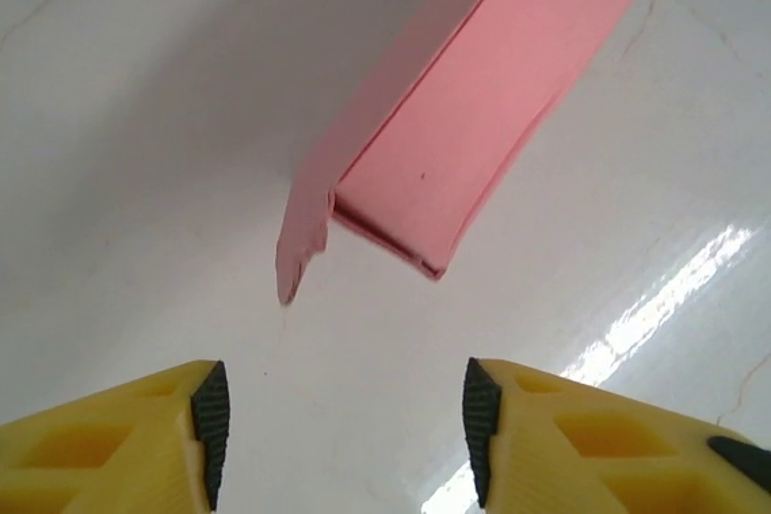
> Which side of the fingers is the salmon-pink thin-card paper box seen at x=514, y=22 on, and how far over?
4.2 cm to the right
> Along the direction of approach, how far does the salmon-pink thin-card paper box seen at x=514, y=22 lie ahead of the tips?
about 6.7 cm
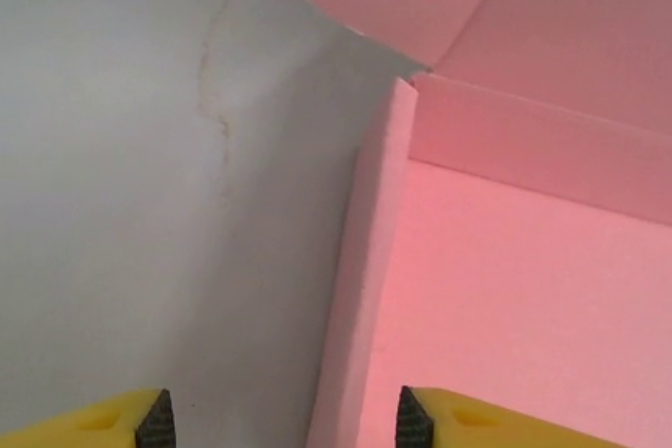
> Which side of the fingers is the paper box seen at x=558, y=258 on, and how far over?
7.9 cm to the right
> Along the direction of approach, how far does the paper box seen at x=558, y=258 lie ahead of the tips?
about 8.2 cm
